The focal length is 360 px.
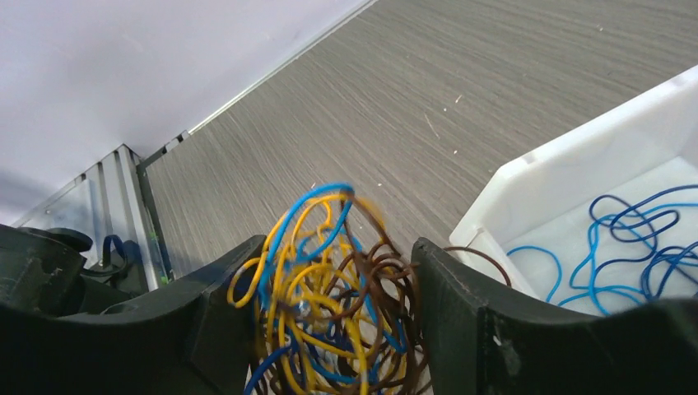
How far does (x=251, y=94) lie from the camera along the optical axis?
489 mm

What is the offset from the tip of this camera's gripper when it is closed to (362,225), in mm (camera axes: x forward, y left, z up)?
(162, -19, -2)

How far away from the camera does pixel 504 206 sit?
216mm

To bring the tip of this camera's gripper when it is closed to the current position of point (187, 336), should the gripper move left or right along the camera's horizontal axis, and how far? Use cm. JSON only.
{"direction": "left", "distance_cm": 3.0}

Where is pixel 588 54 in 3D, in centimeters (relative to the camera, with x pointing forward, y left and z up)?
(32.3, -22.4, 13.5)

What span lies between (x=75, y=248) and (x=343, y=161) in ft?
0.78

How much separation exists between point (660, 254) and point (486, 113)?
0.17 metres

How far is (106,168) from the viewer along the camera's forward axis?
51.9 centimetres

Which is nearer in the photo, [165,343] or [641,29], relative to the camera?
[165,343]

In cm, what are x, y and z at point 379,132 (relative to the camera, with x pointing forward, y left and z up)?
(36.3, -3.6, 7.1)

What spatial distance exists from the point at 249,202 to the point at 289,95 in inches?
6.34

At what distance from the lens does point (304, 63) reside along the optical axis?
19.00 inches

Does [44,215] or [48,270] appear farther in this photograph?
[44,215]

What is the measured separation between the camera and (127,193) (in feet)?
1.53

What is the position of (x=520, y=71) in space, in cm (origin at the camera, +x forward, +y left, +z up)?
(34.1, -16.9, 12.6)

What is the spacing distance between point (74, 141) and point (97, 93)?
0.270 ft

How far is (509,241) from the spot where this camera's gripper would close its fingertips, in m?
0.16

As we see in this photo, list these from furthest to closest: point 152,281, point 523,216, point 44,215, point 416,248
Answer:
point 44,215
point 152,281
point 523,216
point 416,248

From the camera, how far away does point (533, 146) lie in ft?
0.96

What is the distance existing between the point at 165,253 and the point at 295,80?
26.6 centimetres

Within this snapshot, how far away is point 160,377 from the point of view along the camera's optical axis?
2.56 inches

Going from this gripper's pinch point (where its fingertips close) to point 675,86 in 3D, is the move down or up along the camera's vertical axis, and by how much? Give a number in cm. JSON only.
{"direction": "up", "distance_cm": 8.1}

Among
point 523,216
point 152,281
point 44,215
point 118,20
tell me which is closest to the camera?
point 523,216

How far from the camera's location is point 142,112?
0.53m

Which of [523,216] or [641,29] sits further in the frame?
[641,29]

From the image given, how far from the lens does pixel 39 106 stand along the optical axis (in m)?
0.46

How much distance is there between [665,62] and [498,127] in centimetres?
13.9
